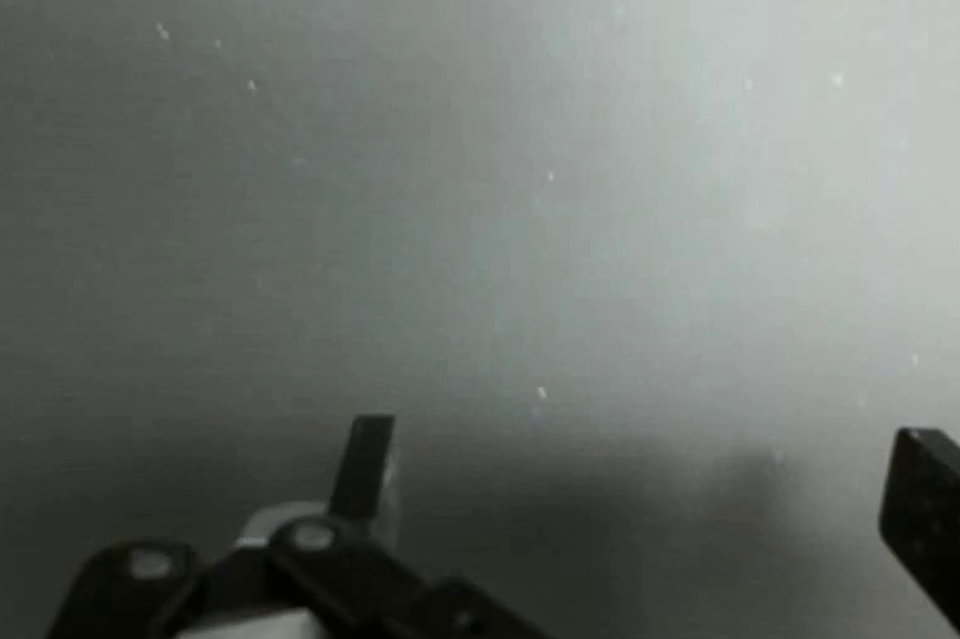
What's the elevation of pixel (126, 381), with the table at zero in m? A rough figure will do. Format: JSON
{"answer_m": 0.00}
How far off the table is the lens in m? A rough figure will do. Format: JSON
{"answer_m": 0.21}
